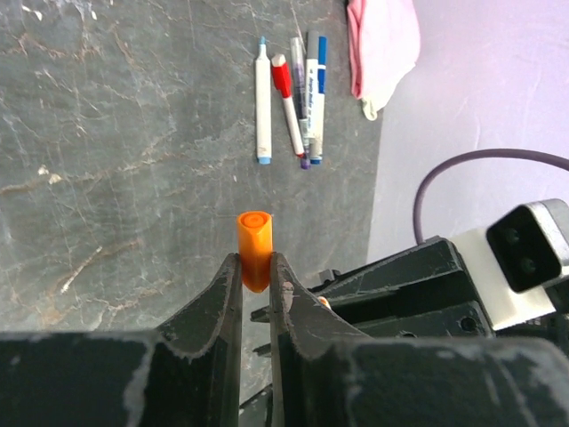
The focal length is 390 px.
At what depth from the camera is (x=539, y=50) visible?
0.667 meters

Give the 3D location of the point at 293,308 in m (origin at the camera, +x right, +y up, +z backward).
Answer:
(0.002, -0.022, -0.091)

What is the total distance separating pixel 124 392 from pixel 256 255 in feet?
0.337

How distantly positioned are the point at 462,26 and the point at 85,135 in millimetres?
735

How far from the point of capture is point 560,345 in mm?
259

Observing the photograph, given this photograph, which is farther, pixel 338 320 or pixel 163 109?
pixel 163 109

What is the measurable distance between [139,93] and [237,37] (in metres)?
0.120

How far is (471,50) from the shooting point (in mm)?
710

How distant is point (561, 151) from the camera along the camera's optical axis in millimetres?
651

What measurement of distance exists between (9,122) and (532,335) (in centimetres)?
33.3

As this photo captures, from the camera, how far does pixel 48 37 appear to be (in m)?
0.181

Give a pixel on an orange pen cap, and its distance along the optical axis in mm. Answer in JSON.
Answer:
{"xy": [255, 249], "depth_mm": 132}

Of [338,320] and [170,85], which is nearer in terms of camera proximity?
[338,320]

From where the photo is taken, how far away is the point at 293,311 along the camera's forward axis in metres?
0.089

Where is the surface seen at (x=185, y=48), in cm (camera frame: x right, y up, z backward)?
(-6.9, 11.5, -26.4)

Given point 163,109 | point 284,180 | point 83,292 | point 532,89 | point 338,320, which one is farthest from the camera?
point 532,89

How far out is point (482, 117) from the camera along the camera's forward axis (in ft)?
2.305

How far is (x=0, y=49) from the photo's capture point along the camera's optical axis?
0.163 m
